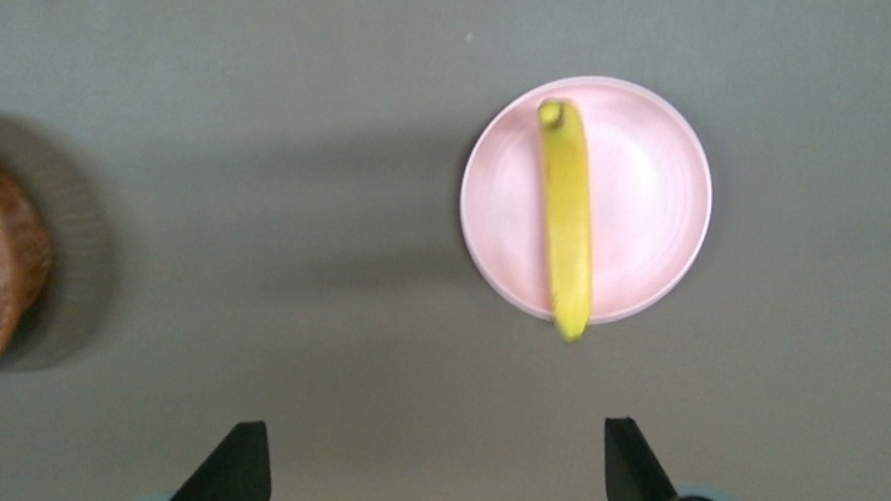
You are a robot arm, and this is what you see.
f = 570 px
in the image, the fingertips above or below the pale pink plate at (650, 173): below
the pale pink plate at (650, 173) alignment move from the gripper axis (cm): 15.3 to the right, then 6.3 up
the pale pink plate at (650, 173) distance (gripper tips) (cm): 34.2
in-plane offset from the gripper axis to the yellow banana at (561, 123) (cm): 7.1 to the right, then 9.9 up
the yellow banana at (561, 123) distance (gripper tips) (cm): 25.8
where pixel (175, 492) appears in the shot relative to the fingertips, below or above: below
